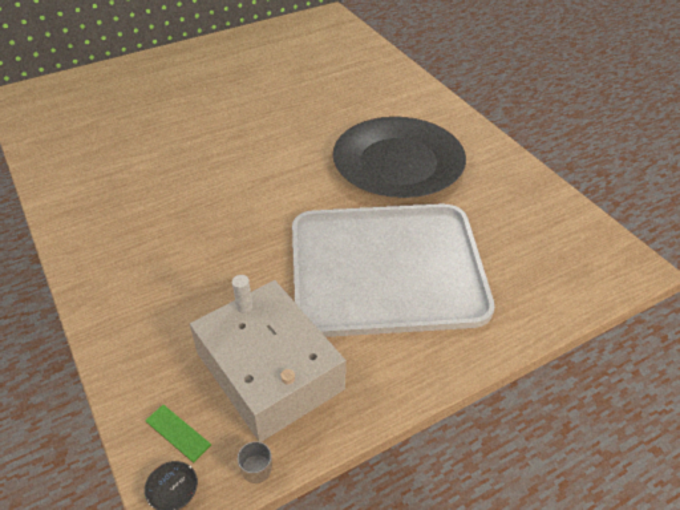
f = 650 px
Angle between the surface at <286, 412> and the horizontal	90°
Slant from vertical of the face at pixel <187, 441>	90°
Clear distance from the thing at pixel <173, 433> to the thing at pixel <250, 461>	4.9 centimeters
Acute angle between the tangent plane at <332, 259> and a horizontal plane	0°
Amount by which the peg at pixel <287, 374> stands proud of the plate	0.9 centimeters
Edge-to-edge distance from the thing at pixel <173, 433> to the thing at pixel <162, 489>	1.2 centimeters
